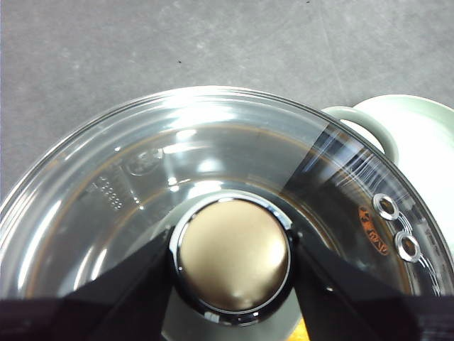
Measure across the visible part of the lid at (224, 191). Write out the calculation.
Actual size ≈ 22.9 cm
Edge pixels: (12, 193), (413, 190)
Size in the image = √((413 - 12)² + (193 - 190)²) = 401 px
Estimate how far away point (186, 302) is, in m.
0.11
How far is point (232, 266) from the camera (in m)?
0.11
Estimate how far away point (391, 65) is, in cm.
44.8
